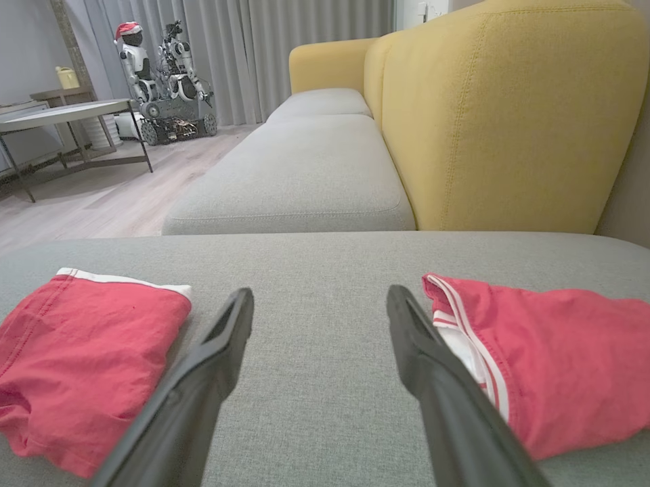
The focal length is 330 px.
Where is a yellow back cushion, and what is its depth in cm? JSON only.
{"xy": [514, 75], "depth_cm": 47.5}
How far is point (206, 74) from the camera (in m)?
3.453
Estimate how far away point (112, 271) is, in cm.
45.4
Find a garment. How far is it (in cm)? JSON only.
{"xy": [63, 381], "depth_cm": 24.8}
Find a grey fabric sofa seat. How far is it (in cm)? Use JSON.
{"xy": [319, 427], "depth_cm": 24.6}
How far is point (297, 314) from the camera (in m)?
0.340
